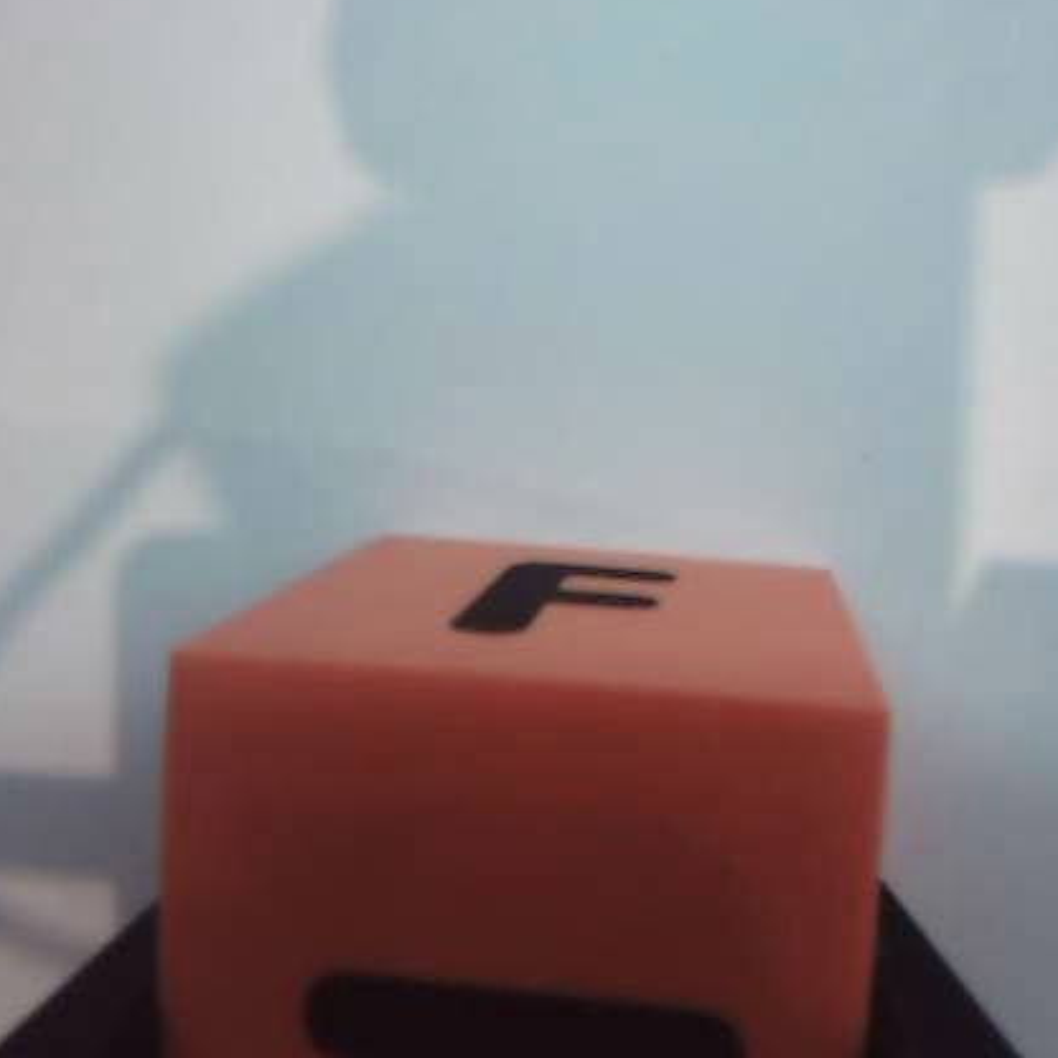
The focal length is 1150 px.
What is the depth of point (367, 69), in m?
0.13
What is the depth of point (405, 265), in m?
0.13
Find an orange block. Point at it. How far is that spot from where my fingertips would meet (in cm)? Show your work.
Where the fingertips would meet: at (544, 894), depth ≈ 9.6 cm
Orange block: at (578, 776), depth ≈ 7.9 cm
Forward = object depth − fingertip depth = 7.9 − 9.6 = -1.7 cm
Right of the fingertips ≈ 0.4 cm
Down from the fingertips ≈ -1.4 cm
Distance = √(forward² + right² + down²) = √((-1.7)² + 0.4² + (-1.4)²) = 2.2 cm
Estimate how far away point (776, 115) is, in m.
0.13
